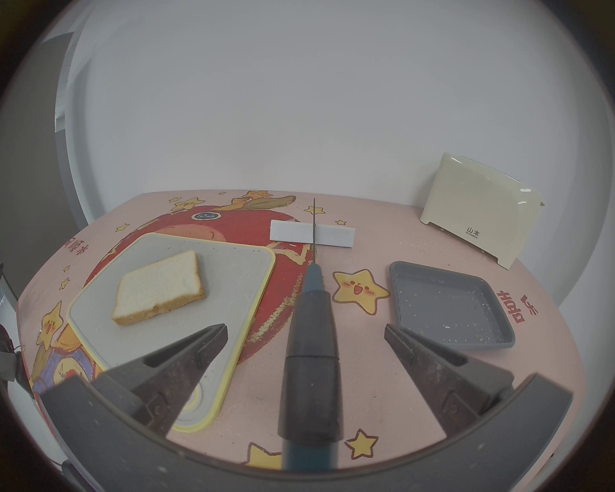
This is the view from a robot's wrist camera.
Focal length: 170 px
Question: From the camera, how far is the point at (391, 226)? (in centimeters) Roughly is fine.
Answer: 27 cm

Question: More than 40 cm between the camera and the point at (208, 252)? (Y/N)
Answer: N

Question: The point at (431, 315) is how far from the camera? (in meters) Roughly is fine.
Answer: 0.13 m

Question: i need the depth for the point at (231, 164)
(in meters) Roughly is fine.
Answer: 0.36 m

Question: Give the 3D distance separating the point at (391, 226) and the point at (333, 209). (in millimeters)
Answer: 112 mm

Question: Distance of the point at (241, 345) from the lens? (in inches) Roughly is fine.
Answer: 4 in

